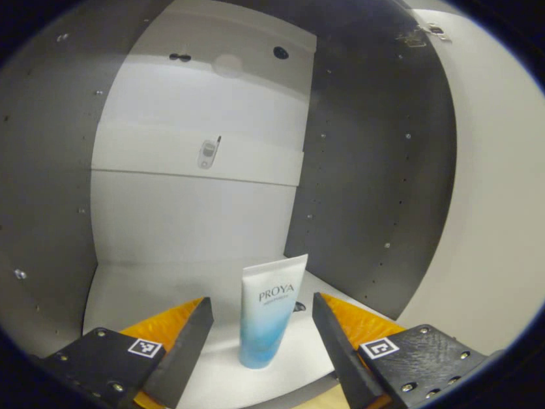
Camera distance of pixel (x=214, y=111)? Report lengths in mm. Just the number.

304

In this picture, how far from the camera is pixel (x=266, y=75)? Report lengths in mm. Just the number.

336

How far apart are pixel (x=225, y=50) and pixel (x=214, y=111) in real space, point to point? Report lengths in mm. Just the number.

154

If I'm looking through this camera, how far away is pixel (x=225, y=50)? Report lengths in mm. Just the number.

280

How far is pixel (x=221, y=204) from where the picture was taken? Report lengths in mm. Just the number.

347

What is the depth value of pixel (x=279, y=266)? Report lengths in mm. Just the number.

125

How do pixel (x=115, y=147) and pixel (x=253, y=107) compare, which is closer to the camera?

pixel (x=115, y=147)

